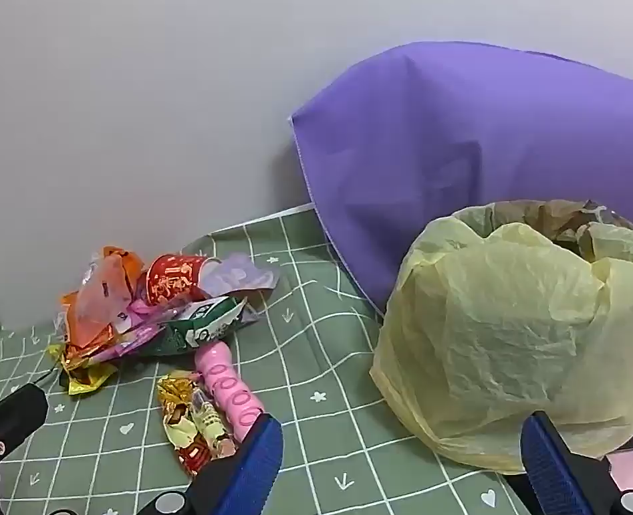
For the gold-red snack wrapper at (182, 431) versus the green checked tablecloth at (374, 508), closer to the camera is the green checked tablecloth.
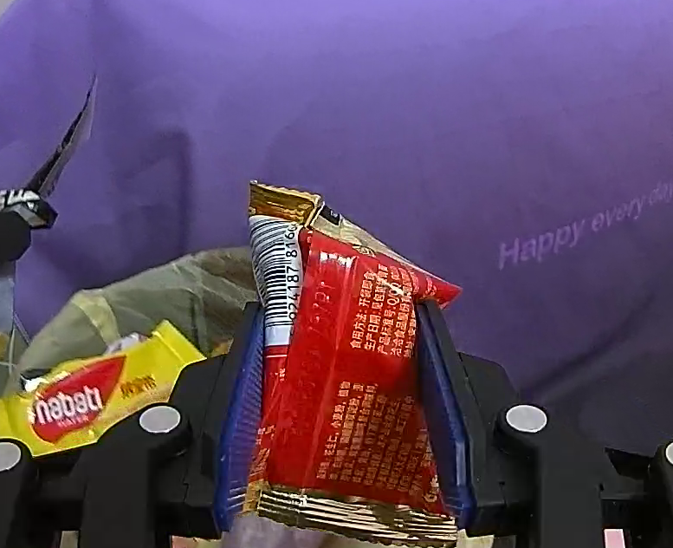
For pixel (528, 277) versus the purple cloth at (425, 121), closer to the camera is the purple cloth at (425, 121).
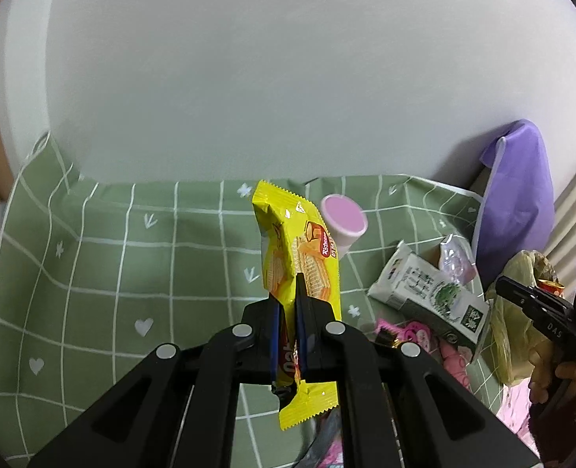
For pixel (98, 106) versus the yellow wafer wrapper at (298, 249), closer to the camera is the yellow wafer wrapper at (298, 249).
